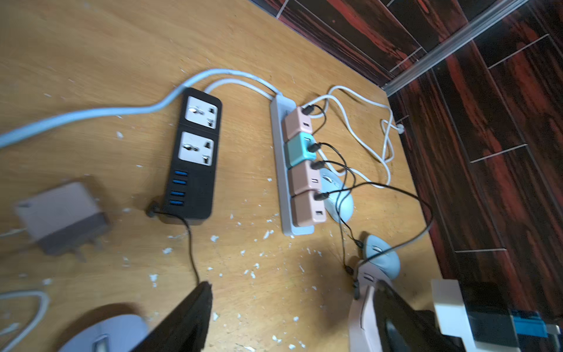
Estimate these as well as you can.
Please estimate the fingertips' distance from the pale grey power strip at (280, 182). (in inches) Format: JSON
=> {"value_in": 8.8}
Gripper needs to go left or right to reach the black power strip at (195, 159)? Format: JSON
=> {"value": "left"}
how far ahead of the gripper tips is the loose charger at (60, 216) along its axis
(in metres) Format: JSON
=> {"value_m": 0.068}
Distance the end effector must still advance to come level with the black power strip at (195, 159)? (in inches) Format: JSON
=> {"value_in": 6.0}
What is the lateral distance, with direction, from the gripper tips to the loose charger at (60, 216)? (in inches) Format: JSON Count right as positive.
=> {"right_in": -7.3}
